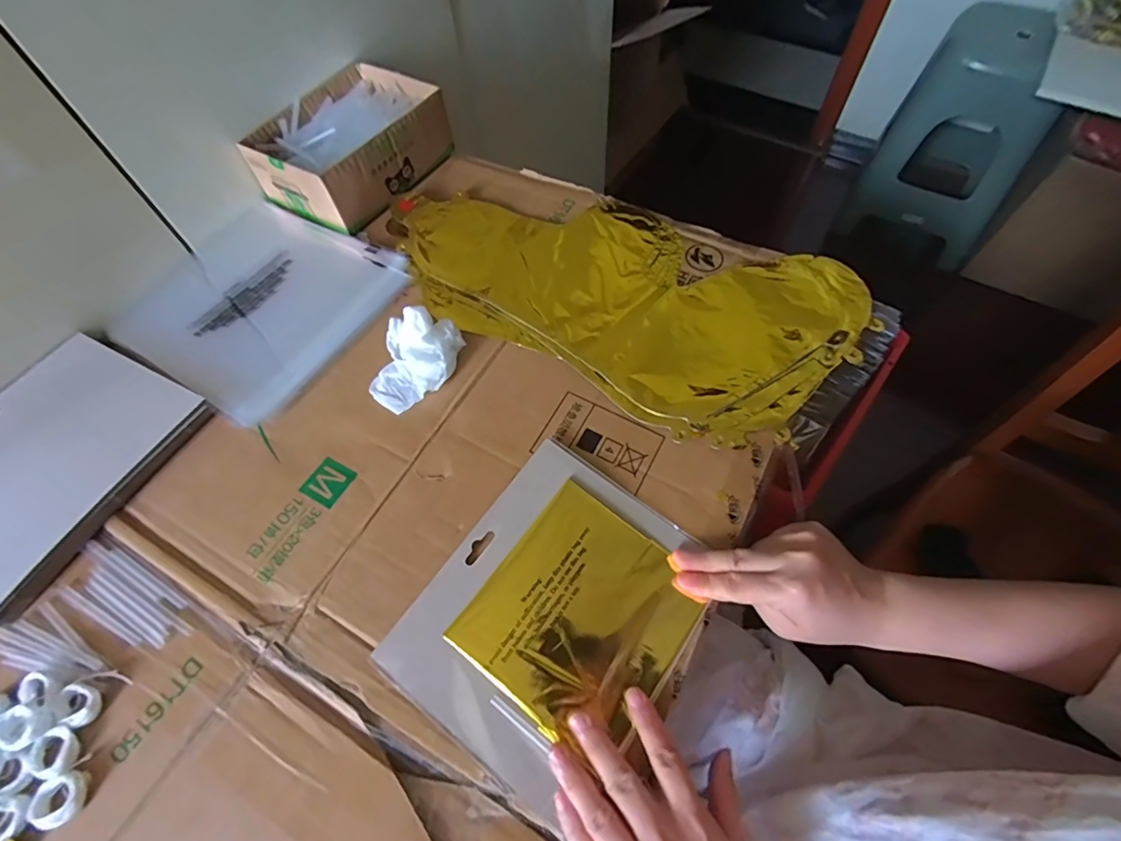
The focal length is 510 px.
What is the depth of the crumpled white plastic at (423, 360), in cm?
42.9
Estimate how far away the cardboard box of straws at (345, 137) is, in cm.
55.6
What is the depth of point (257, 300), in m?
0.485
